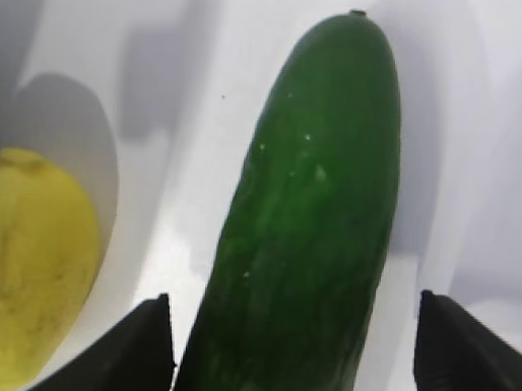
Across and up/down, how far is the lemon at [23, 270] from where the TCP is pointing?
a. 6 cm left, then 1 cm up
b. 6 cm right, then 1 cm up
a
